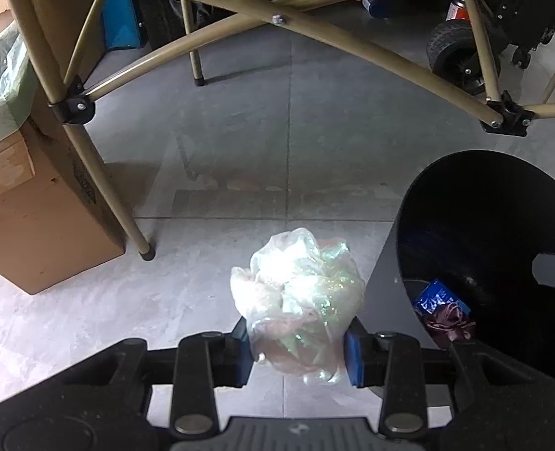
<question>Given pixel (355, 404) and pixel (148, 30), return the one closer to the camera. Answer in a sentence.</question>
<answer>It looks like pixel (355, 404) is nearer.</answer>
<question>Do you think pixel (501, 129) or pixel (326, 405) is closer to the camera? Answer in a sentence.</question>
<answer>Pixel (501, 129) is the nearer one.</answer>
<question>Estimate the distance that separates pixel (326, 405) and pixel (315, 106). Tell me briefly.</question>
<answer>~0.563 m</answer>
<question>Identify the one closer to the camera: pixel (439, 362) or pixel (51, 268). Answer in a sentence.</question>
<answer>I'd say pixel (439, 362).</answer>
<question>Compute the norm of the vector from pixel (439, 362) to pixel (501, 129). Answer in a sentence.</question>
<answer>They're about 0.265 m apart.</answer>
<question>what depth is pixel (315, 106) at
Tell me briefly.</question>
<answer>Around 0.715 m.</answer>
